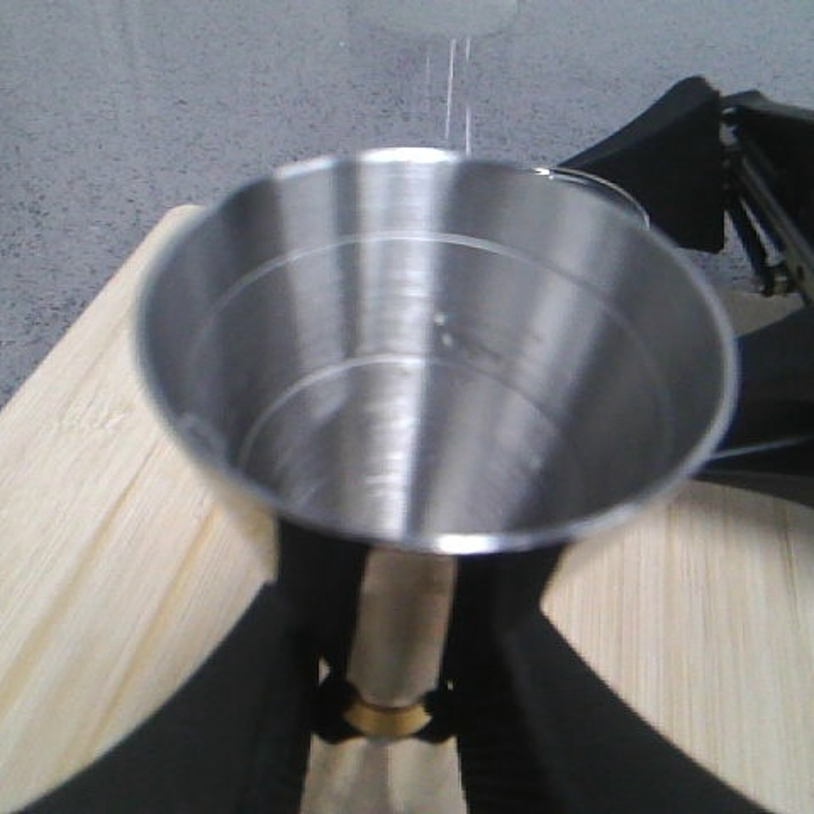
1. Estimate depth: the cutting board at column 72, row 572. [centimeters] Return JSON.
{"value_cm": 20.1}
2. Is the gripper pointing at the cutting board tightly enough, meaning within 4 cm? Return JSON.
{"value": false}
